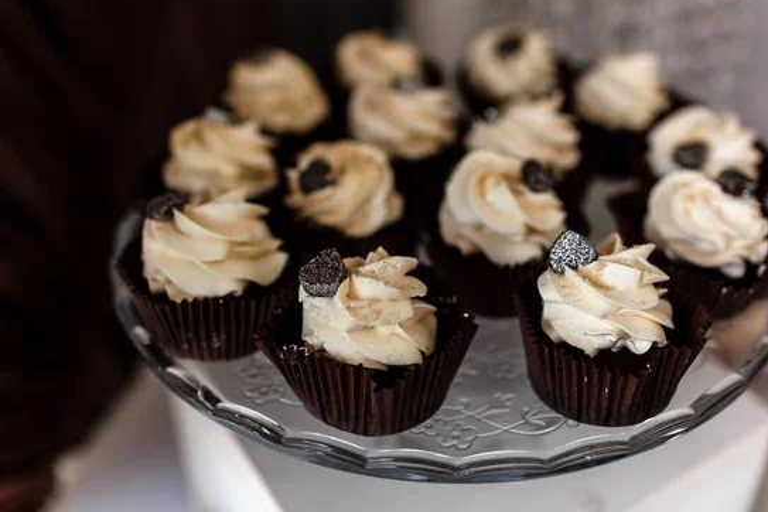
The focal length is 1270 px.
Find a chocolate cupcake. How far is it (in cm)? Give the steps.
Position in the image: (369, 341)
Opposite edges: (259, 333), (466, 350)
Apparent span = √((466 - 259)² + (350 - 333)²) = 208 px
Actual span ≈ 7.1 cm
Distance from the camera = focal length · actual span / apparent span = 1270 · 7.1 / 208 = 43.4 cm
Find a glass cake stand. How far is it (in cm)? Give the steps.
Position in the image: (467, 417)
Opposite edges: (150, 367), (733, 400)
Apparent span = √((733 - 150)² + (400 - 367)²) = 584 px
Actual span ≈ 20.7 cm
Distance from the camera = focal length · actual span / apparent span = 1270 · 20.7 / 584 = 45.0 cm
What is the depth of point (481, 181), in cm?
50.2
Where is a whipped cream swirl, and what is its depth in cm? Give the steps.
Position in the image: (211, 249)
Opposite edges: (142, 259), (279, 239)
Apparent span = √((279 - 142)² + (259 - 239)²) = 138 px
Actual span ≈ 5.1 cm
Distance from the camera = focal length · actual span / apparent span = 1270 · 5.1 / 138 = 46.9 cm
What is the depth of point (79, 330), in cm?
62.4
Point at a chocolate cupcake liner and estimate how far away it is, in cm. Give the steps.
Position in the image: (361, 384)
Opposite edges: (282, 372), (454, 372)
Apparent span = 454 - 282 = 172 px
Actual span ≈ 6.0 cm
Distance from the camera = focal length · actual span / apparent span = 1270 · 6.0 / 172 = 44.3 cm
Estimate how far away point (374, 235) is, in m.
0.51
